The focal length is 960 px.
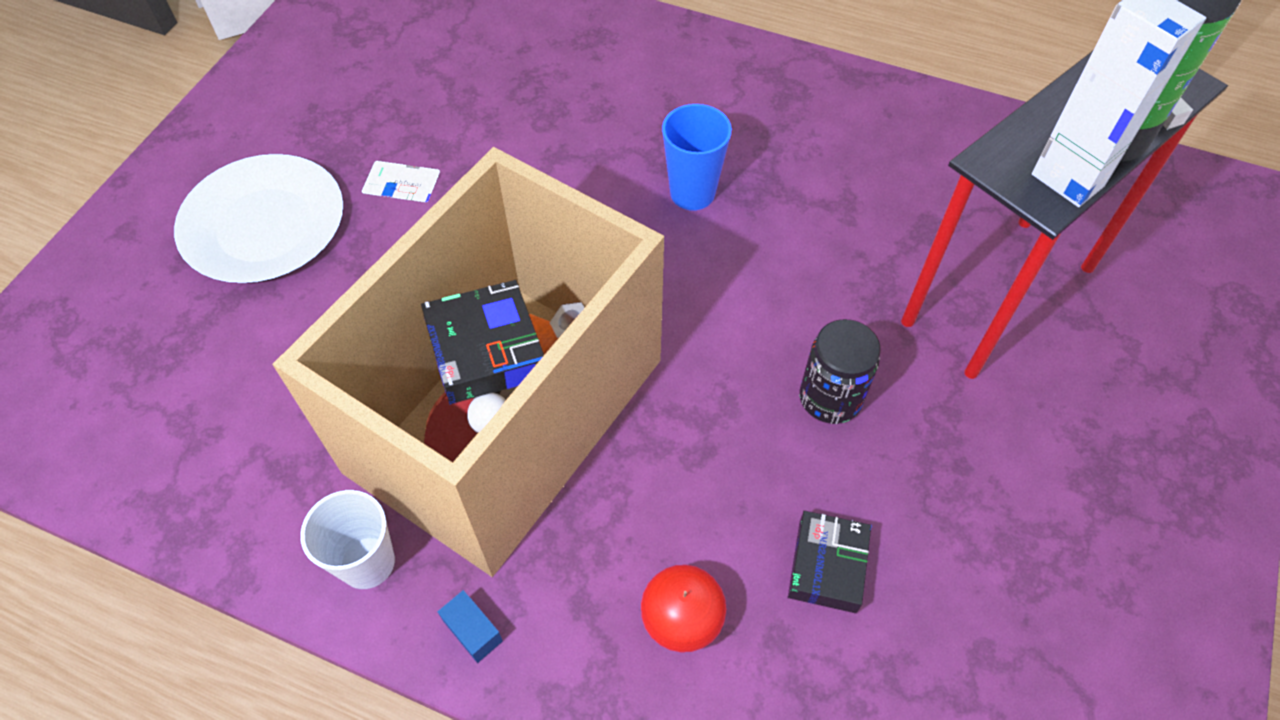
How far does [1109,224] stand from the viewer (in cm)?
107.0

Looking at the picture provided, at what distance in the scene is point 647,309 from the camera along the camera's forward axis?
948 millimetres

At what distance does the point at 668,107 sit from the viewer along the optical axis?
127.9cm

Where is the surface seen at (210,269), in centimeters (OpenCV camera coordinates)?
(-49.9, -10.5, 112.0)

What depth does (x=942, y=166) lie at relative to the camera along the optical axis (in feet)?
4.012

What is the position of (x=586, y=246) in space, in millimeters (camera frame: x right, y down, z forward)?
(-53, -112, 953)

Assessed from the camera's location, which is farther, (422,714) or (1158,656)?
(422,714)

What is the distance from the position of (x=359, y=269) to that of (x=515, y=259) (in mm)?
209

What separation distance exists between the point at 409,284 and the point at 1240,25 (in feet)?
7.330

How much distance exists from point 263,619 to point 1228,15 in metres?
0.976

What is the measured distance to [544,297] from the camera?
109.3 centimetres

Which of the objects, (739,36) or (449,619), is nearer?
(449,619)

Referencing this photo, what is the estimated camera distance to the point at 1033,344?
42.65 inches

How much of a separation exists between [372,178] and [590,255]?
15.84 inches

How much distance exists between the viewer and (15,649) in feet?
4.963

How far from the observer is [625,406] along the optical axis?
3.423ft

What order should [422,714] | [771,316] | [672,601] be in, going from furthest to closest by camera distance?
[422,714], [771,316], [672,601]
